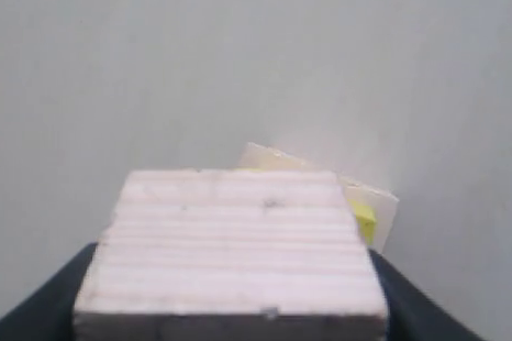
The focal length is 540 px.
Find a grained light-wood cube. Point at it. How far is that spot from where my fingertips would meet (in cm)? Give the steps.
Where the fingertips would meet: at (238, 285), depth ≈ 12.0 cm
Grained light-wood cube: at (231, 306), depth ≈ 8.1 cm
Ahead = object depth - fingertip depth = 8.1 - 12.0 = -3.9 cm
Right of the fingertips ≈ -0.2 cm
Down from the fingertips ≈ -0.7 cm
Straight-line distance = √(ahead² + right² + down²) = √((-3.9)² + (-0.2)² + (-0.7)²) = 4.0 cm
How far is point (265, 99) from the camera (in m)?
0.356
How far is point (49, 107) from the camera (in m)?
0.393
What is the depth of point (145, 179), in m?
0.119
